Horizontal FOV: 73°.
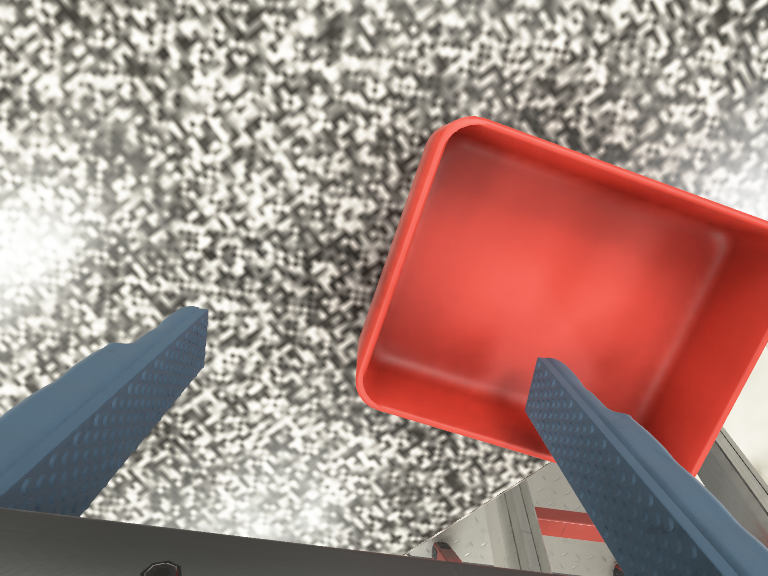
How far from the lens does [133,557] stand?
66 mm

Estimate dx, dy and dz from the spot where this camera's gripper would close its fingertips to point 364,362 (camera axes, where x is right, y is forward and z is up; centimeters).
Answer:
(-0.2, -1.7, 0.2)

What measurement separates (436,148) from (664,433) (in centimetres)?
15.9

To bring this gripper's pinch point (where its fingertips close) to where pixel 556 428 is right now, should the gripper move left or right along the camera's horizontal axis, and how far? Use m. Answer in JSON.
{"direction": "right", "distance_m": 0.064}

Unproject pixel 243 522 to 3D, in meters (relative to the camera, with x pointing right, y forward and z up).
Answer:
(-0.069, 0.256, -0.115)

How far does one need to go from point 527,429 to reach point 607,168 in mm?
108

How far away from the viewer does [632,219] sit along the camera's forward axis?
0.221 meters

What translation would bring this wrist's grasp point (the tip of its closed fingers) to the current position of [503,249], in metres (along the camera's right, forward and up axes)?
(0.056, 0.016, 0.045)

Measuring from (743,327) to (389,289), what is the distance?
13.9 centimetres

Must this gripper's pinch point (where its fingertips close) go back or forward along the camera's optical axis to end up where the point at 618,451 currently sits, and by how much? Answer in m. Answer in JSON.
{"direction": "back", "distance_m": 0.067}

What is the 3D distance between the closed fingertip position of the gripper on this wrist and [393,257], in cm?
4.3

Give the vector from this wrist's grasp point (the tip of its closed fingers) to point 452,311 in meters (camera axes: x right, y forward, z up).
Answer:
(0.035, 0.022, 0.019)

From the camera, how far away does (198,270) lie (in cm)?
22.5

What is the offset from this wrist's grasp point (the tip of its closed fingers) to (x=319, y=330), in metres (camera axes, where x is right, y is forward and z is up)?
(-0.024, 0.027, 0.010)

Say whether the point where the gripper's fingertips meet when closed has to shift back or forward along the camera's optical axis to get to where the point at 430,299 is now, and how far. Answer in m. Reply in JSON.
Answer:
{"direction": "forward", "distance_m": 0.021}

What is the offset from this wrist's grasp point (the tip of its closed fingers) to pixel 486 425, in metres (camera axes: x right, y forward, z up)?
(0.046, 0.001, -0.026)

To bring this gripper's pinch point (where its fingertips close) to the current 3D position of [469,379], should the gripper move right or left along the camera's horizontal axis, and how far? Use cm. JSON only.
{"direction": "right", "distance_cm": 4.4}

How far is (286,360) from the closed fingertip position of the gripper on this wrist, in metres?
0.050

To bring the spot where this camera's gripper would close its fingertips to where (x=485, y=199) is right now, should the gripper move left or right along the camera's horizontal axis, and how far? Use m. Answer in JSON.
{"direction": "right", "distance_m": 0.047}

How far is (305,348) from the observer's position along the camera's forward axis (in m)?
0.235
